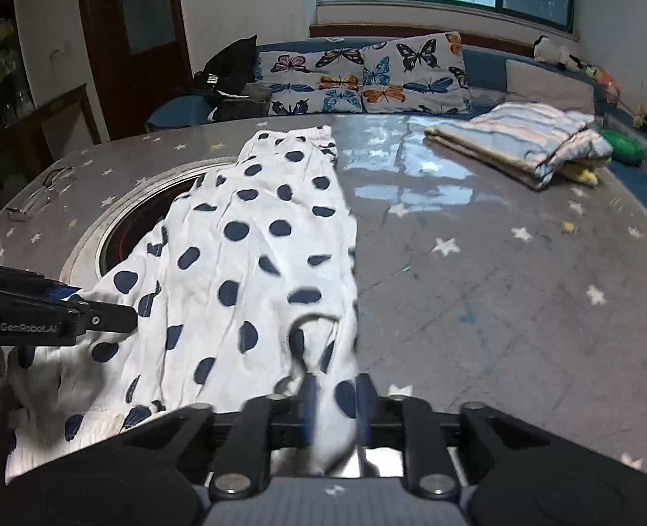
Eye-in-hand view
<question>Does the camera see pixel (65,148) at a greater distance than pixel (86,52)?</question>
<answer>Yes</answer>
<question>Looking at this photo, what's the depth of pixel (256,339), in centimetres?</question>
<answer>Its depth is about 18.7 centimetres.</answer>
<question>Who's closer to the camera, pixel (344,158) or pixel (451,377)?</question>
<answer>Pixel (451,377), it seems.</answer>
<question>Estimate the distance from the camera to pixel (103,324). In centimetres, please.</question>
<answer>It's roughly 18.9 centimetres from the lens.</answer>
<question>depth of pixel (142,64)
In centimetres, please.</question>
<answer>Close to 202.1 centimetres.</answer>
